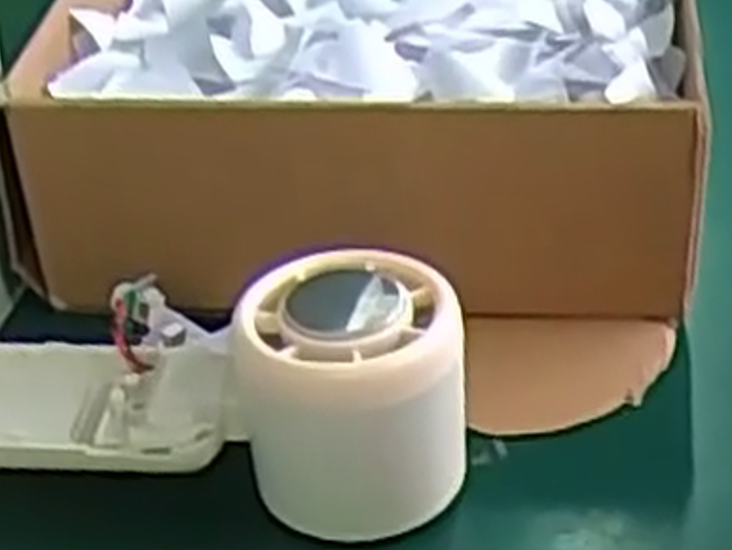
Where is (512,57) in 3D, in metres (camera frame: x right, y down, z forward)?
(0.046, -0.068, 0.468)

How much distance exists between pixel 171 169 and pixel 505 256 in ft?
0.33

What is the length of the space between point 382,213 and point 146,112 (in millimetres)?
71

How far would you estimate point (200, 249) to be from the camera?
1.455ft

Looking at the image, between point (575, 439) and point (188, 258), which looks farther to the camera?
point (188, 258)

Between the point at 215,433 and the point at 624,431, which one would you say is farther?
the point at 624,431

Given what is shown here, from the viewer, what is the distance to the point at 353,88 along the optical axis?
453mm

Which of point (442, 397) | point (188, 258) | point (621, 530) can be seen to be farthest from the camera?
point (188, 258)

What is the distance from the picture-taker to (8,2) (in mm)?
1571

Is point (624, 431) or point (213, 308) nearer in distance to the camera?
point (624, 431)

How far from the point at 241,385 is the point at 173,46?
0.15m

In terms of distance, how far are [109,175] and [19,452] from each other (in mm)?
92

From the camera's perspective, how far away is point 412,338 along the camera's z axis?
0.35 m

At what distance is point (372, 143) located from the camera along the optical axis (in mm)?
415

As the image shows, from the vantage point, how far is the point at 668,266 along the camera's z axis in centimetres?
42.8

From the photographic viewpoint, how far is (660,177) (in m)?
0.41

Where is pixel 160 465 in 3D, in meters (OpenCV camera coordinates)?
(-0.051, 0.047, 0.371)

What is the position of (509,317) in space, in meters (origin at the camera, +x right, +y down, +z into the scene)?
(0.043, 0.013, 0.443)

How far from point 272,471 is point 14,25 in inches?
51.97

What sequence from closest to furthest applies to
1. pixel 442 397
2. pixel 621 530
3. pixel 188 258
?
pixel 442 397 < pixel 621 530 < pixel 188 258

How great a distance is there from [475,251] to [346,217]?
39mm

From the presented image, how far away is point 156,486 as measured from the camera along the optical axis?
37.6 centimetres

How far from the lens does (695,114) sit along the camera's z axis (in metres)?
0.40
